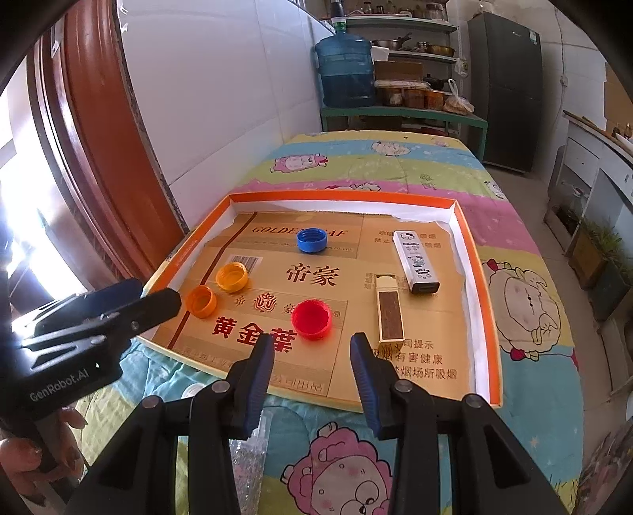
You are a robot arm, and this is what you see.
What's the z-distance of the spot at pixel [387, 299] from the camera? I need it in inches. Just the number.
6.9
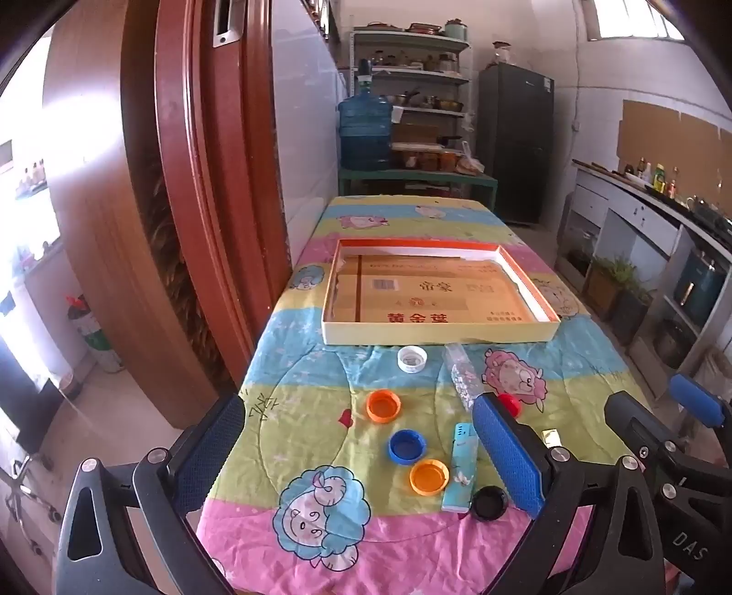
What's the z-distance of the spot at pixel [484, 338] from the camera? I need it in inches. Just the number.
12.2
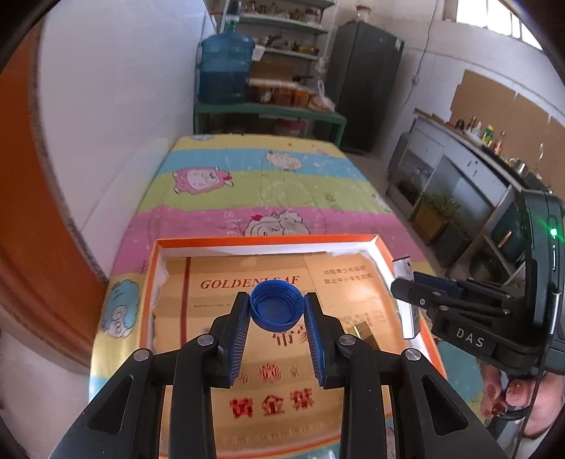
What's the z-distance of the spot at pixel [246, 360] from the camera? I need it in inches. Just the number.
7.1
